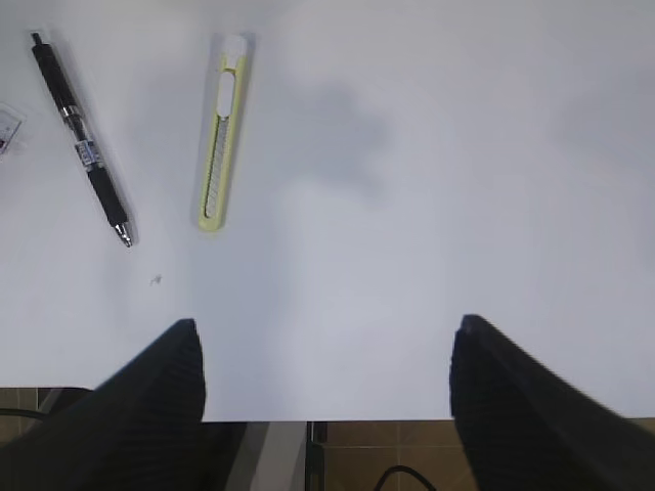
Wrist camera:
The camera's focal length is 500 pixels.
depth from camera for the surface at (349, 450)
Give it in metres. 1.137 metres
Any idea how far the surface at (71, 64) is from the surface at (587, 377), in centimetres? 39.9 centimetres
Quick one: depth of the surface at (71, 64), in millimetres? 330 millimetres
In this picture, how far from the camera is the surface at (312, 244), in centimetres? 33.4 centimetres
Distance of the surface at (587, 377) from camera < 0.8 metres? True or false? True
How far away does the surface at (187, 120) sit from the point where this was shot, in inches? 13.0 inches
